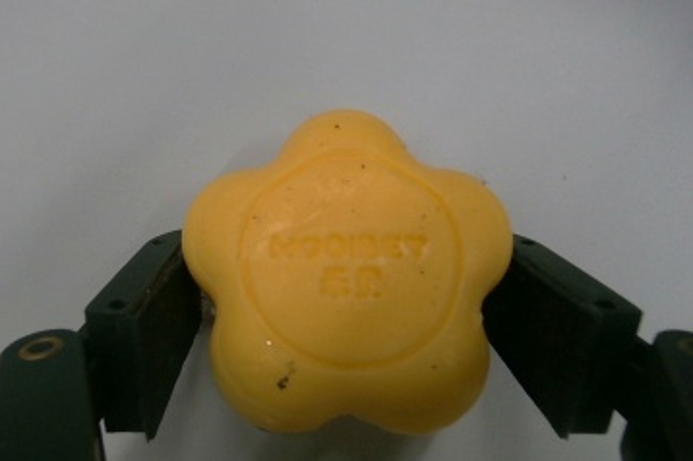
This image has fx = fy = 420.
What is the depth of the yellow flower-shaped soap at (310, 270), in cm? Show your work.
Actual size ~ 5.4 cm
Endpoints: (190, 269), (501, 273)
Size in pixels = sqrt((501 - 190)**2 + (273 - 269)**2) = 311 px
Depth = focal length * actual size / size in pixels = 420 * 5.4 / 311 = 7.3 cm
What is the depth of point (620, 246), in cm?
10.6
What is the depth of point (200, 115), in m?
0.121
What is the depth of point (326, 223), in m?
0.068
